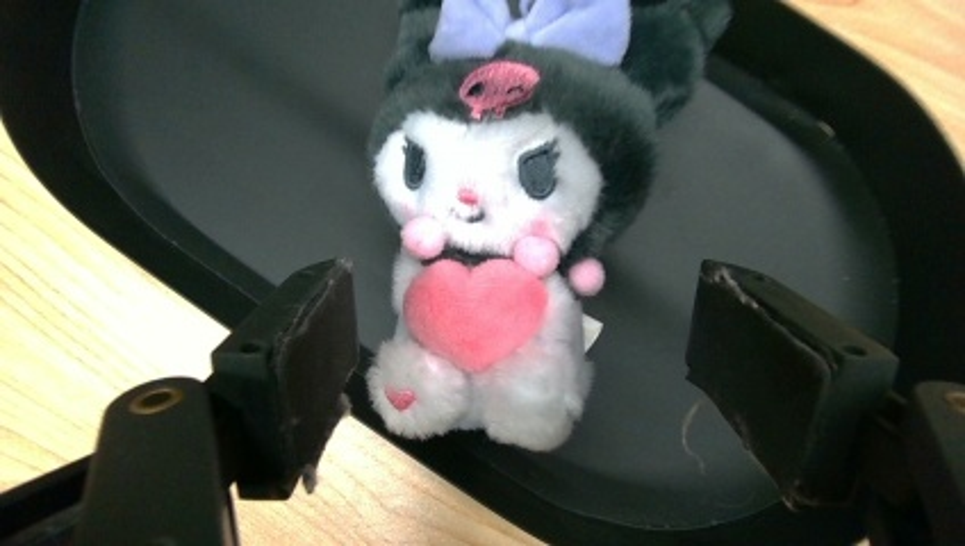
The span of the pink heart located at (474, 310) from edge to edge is 3 cm.
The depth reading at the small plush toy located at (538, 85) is 11 cm.
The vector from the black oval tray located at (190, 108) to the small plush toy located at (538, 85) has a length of 12 cm.
